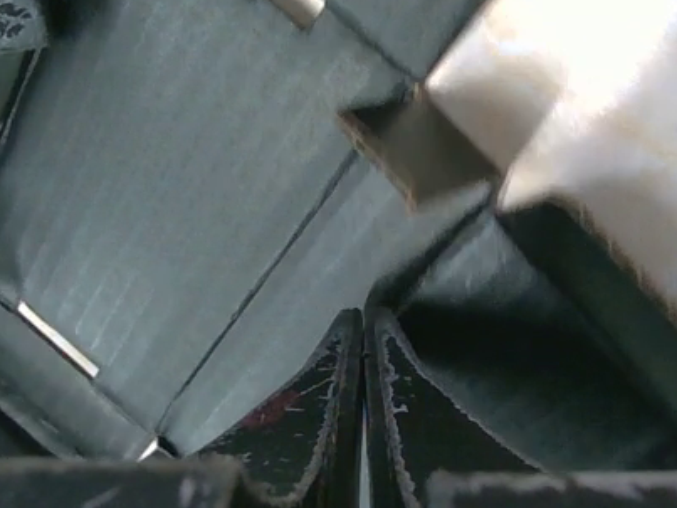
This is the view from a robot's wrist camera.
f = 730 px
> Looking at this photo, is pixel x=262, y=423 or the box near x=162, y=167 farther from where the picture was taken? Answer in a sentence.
From the camera's viewpoint, the farther of pixel x=262, y=423 and the box near x=162, y=167 is the box near x=162, y=167.
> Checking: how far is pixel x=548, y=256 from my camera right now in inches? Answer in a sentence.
The range from the camera to pixel x=548, y=256 is 5.0 inches.
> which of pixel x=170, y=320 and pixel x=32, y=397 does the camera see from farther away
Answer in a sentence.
Measured from the camera, the farther of pixel x=170, y=320 and pixel x=32, y=397 is pixel x=32, y=397.
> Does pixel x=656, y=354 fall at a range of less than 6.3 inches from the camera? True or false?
True.
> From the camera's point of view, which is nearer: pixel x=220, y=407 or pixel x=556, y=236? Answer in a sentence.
In the comparison between pixel x=220, y=407 and pixel x=556, y=236, the closer to the camera is pixel x=556, y=236.
